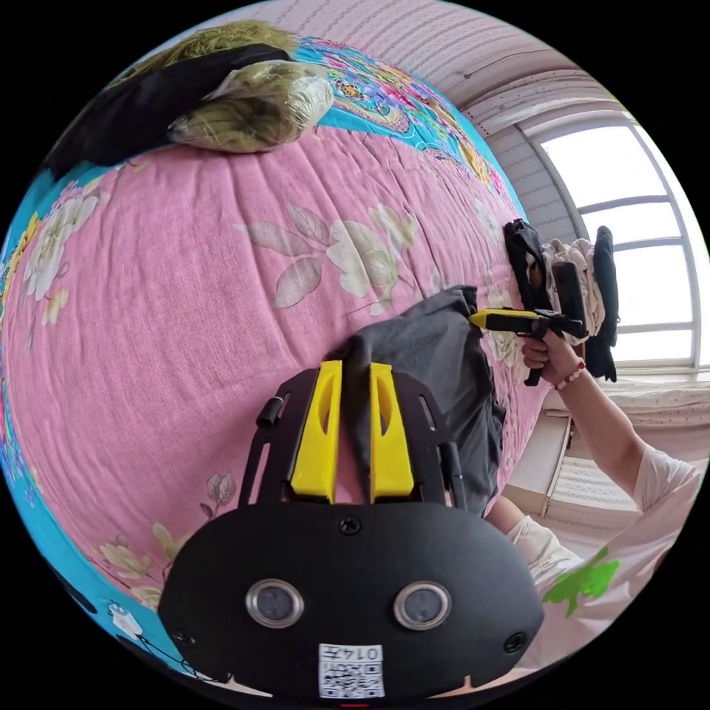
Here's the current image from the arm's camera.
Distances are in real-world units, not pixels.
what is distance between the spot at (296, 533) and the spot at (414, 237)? 29.2 cm
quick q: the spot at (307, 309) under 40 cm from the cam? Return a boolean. true
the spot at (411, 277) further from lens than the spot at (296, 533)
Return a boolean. true
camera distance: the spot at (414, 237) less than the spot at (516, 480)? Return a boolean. true
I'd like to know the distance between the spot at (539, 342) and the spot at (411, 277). 23.3 cm
